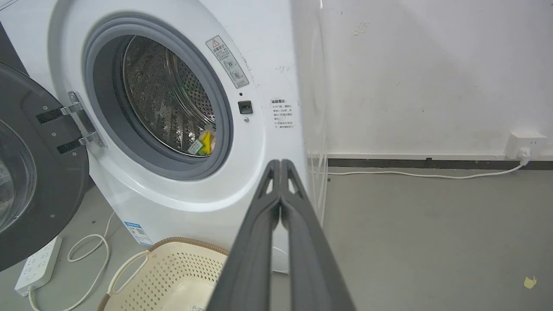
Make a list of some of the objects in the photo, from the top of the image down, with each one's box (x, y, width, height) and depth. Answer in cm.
- white washing machine: [0, 0, 327, 248]; 65.3 cm
- beige plastic laundry basket: [98, 238, 130, 73]; 60.0 cm

